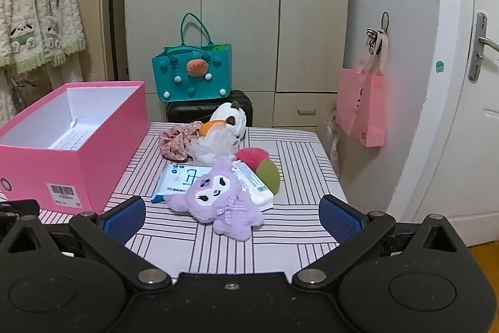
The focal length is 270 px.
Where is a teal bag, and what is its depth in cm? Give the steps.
Location: (185, 71)
Edges: (152, 59), (231, 53)
Size in pixels = sqrt((231 - 152)^2 + (59 - 53)^2) = 79 px
Real size: about 31.2 cm
Depth = focal length * real size / size in pixels = 270 * 31.2 / 79 = 106.6 cm
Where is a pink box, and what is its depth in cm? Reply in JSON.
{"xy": [65, 152], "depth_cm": 27.9}
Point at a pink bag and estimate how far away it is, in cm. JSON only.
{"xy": [361, 106], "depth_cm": 94.6}
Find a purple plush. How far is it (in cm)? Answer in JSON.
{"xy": [216, 197], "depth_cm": 32.9}
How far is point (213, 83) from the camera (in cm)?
106.7
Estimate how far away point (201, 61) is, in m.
0.99
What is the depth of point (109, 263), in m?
0.06
